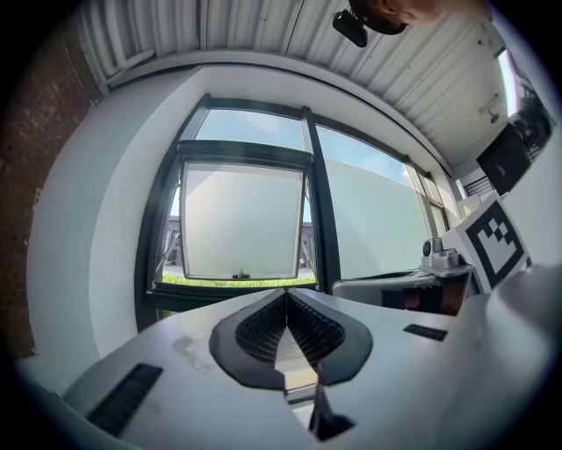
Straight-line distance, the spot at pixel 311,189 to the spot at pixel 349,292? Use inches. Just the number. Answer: 27.3
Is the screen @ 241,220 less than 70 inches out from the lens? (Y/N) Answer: Y
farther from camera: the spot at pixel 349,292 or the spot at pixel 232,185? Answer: spot at pixel 232,185
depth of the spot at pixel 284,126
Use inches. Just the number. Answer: 39.9
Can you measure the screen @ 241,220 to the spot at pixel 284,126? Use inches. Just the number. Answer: 35.4
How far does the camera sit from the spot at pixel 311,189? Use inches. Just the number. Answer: 29.6
